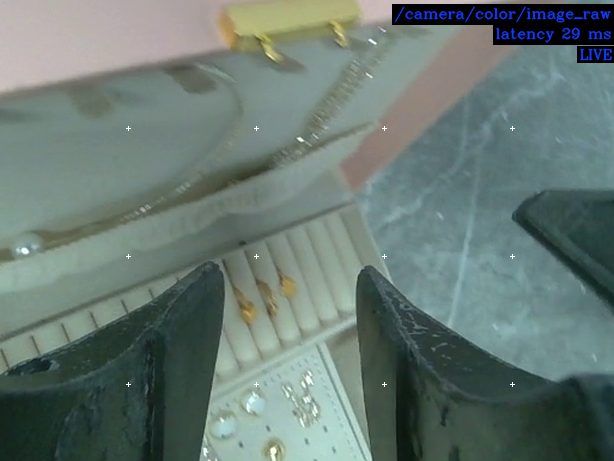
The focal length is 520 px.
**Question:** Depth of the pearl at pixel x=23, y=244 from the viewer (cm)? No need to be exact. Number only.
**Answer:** 19

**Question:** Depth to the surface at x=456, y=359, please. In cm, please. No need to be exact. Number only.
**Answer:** 8

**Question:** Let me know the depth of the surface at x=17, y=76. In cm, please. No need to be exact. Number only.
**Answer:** 8

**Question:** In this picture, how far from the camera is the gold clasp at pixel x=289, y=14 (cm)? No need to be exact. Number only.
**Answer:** 10

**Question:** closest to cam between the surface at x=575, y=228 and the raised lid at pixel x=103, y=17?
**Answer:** raised lid at pixel x=103, y=17

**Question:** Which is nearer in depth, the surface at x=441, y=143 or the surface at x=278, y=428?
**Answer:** surface at x=278, y=428

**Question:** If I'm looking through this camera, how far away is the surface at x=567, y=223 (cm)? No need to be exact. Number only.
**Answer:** 18

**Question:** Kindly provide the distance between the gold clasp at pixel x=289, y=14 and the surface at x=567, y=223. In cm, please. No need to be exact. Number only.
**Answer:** 13

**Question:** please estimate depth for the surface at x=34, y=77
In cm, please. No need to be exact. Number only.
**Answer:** 8

